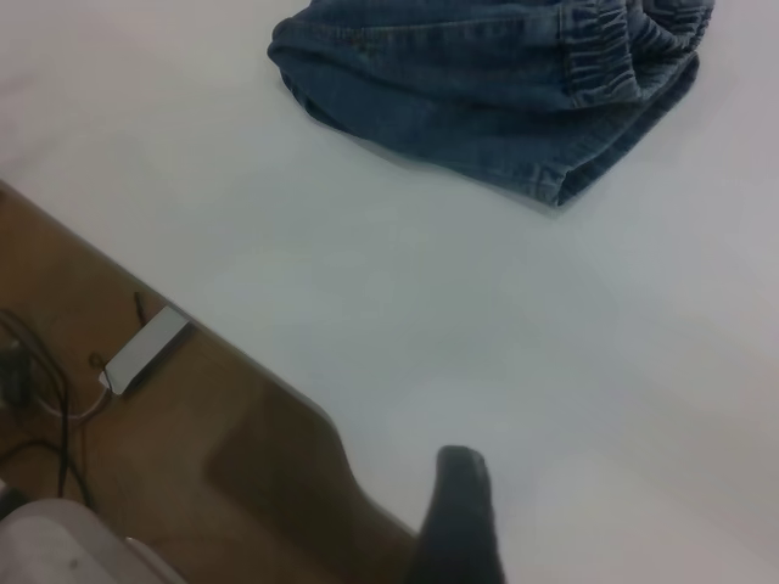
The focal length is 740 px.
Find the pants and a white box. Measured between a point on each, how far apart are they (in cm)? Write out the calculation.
Pants: pixel (487, 86), depth ≈ 51.1 cm
White box: pixel (146, 351), depth ≈ 142.0 cm
Gap in the image plane ≈ 57.8 cm
Depth gap = 142.0 - 51.1 = 90.9 cm
Straight-line distance = √(gap in the image plane² + depth gap²) = √(57.8² + 90.9²) = 107.7 cm
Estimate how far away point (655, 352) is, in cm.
44.7
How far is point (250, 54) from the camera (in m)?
0.600
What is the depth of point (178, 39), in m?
0.615
